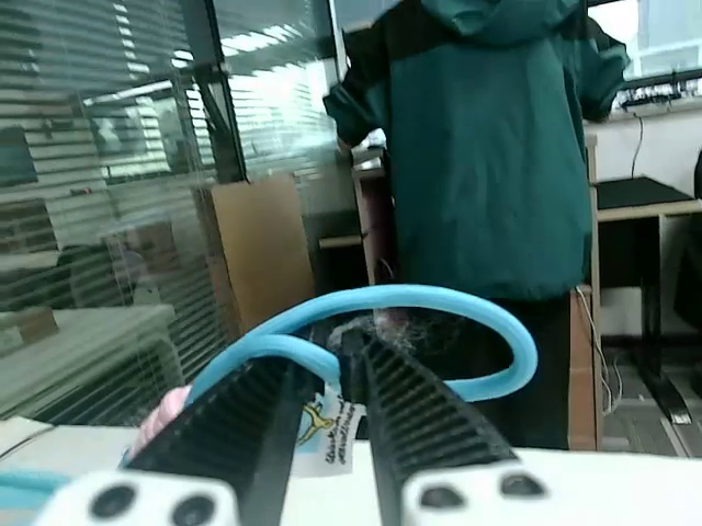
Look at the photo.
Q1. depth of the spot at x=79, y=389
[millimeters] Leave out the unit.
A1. 906

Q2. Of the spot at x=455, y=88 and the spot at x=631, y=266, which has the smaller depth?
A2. spot at x=455, y=88

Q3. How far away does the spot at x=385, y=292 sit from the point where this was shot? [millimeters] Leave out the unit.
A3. 135

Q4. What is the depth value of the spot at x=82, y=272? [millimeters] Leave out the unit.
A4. 934

